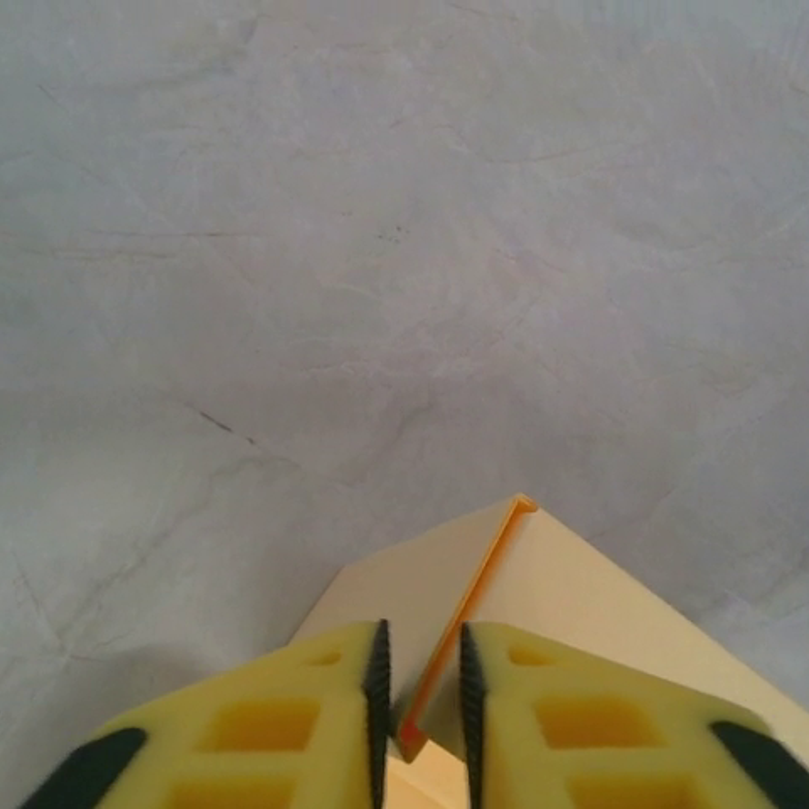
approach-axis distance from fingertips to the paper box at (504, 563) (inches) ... 0.7
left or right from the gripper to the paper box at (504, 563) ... right
